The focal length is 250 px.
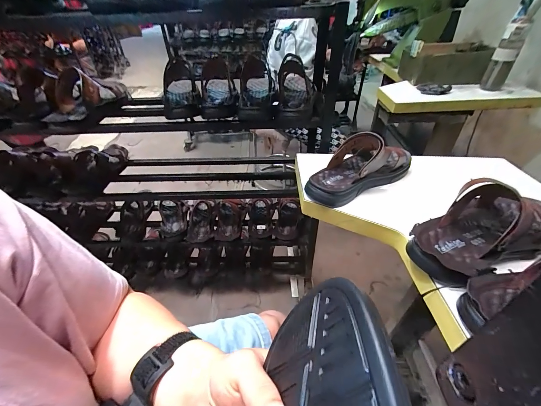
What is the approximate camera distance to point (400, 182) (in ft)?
1.819

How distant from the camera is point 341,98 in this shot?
212.6 cm

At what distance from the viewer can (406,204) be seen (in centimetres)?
58.3

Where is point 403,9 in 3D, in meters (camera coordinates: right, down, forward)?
(0.659, -0.963, 1.242)

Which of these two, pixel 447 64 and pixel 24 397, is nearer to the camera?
pixel 24 397

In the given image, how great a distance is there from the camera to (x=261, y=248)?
1.157 metres

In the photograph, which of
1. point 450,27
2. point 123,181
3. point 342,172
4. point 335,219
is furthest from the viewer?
point 450,27

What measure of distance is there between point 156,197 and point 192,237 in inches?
7.40

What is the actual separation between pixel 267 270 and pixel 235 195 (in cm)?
45.8

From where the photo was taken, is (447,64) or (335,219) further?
(447,64)

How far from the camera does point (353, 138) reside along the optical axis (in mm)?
504

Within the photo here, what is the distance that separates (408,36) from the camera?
4.371ft

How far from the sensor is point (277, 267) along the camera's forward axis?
1141 mm

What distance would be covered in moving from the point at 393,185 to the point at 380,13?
124.3cm

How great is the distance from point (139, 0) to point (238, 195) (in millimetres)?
489

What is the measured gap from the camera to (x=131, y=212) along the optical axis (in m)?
1.013

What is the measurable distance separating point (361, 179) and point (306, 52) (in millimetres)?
900

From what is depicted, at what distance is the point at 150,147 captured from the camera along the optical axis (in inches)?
81.52

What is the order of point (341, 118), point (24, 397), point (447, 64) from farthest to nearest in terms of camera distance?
point (341, 118)
point (447, 64)
point (24, 397)

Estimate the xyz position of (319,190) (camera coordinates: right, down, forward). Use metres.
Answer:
(0.092, -0.023, 0.469)

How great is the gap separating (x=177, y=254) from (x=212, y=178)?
46.9 centimetres

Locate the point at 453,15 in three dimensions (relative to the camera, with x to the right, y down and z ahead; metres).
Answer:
(0.899, -0.919, 1.228)
